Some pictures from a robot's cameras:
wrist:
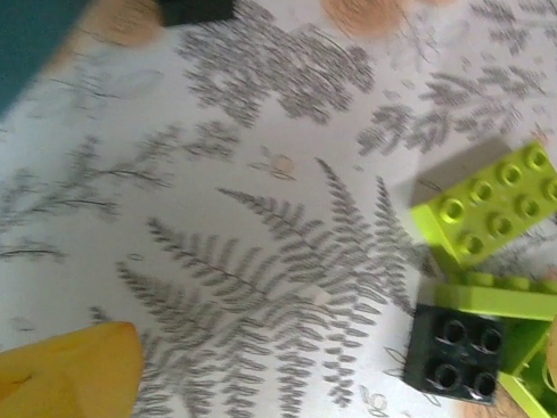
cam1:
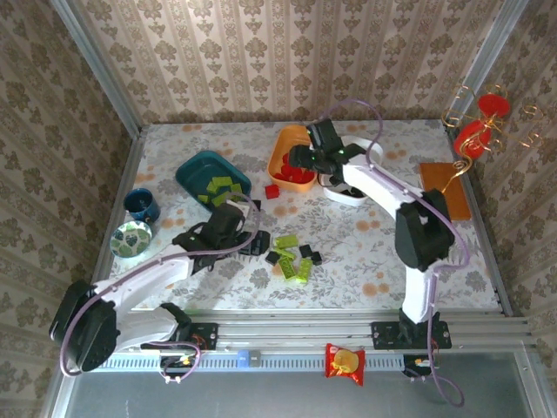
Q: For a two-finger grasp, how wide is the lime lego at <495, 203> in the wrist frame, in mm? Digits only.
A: 32
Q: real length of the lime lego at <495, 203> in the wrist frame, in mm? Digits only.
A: 65
